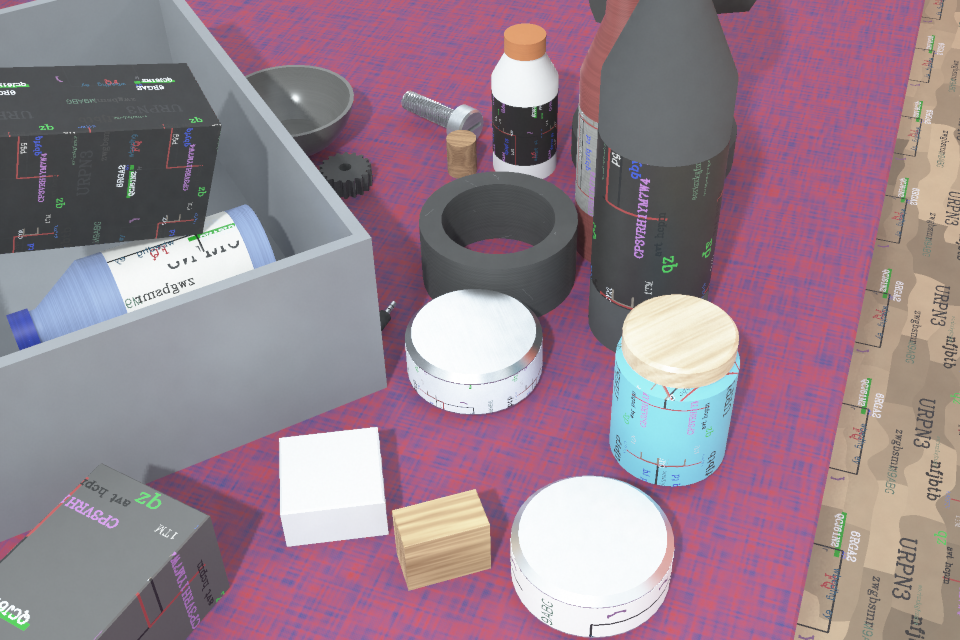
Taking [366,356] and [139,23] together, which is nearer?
[366,356]

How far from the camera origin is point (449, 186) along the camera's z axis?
2.729ft

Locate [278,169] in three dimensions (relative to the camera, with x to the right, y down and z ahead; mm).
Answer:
(-130, -97, 780)

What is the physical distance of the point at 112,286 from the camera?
73.5cm

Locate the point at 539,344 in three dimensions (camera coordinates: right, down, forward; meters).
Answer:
(0.036, 0.015, 0.738)

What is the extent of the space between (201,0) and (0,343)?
472 millimetres

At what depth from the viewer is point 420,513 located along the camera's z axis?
63.5 centimetres

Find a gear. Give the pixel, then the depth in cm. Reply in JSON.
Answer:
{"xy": [347, 174], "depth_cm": 90.1}

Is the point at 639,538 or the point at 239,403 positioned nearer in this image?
the point at 639,538

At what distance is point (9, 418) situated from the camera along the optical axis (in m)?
0.628

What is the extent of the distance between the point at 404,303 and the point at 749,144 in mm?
317

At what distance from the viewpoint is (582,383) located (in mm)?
757

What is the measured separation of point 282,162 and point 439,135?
0.735 ft

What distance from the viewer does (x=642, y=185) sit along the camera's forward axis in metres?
0.682

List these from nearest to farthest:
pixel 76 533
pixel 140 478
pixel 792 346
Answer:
pixel 76 533 < pixel 140 478 < pixel 792 346

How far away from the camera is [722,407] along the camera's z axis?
65.5cm

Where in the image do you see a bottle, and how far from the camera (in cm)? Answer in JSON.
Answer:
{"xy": [525, 104], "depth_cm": 86.8}

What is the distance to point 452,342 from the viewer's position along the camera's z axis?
2.415 ft

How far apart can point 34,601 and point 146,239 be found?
251mm
